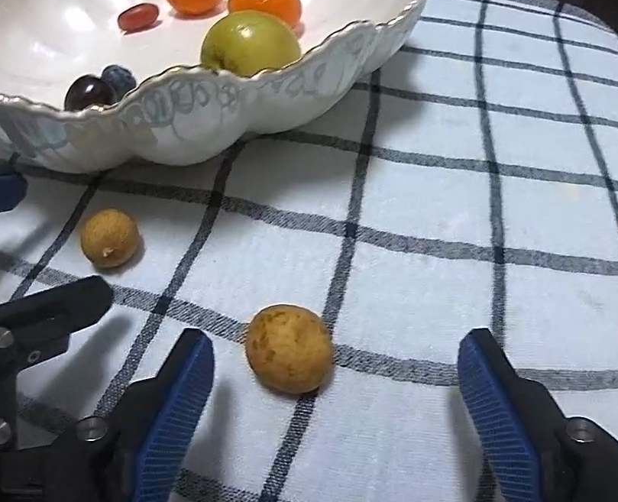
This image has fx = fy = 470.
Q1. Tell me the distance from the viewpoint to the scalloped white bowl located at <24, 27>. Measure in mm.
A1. Looks like 251 mm.

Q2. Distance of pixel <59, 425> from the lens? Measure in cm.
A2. That's 13 cm.

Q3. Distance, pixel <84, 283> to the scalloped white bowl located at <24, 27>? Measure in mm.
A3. About 234 mm apart.

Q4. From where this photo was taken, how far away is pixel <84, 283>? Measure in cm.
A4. About 13 cm from the camera.

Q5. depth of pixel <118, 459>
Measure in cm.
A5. Maybe 7 cm.

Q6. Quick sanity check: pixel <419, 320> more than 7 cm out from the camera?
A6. yes

